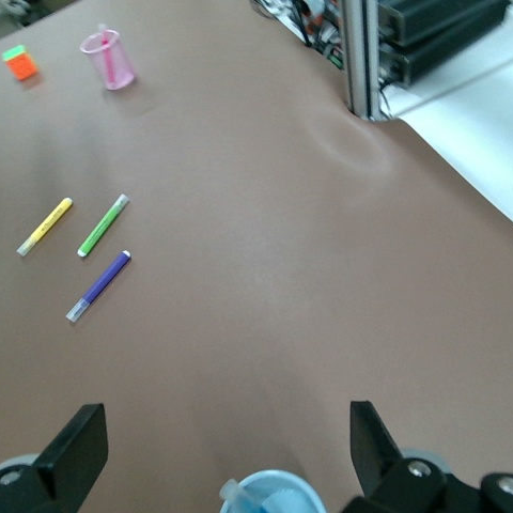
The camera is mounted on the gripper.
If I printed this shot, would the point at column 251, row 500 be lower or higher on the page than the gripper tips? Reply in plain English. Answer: The point at column 251, row 500 is lower in the shot.
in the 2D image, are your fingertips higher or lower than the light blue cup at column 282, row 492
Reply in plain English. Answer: In the 2D image, the fingertips appear higher than the light blue cup at column 282, row 492.
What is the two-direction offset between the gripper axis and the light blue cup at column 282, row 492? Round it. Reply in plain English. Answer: To center the light blue cup at column 282, row 492 on the tool axis, the gripper moves 0.04 meters right and 0.18 meters down.
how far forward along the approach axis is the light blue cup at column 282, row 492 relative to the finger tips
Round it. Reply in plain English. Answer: Counting only the direction the gripper points, the light blue cup at column 282, row 492 is ahead of the jaw tips by 0.20 meters.
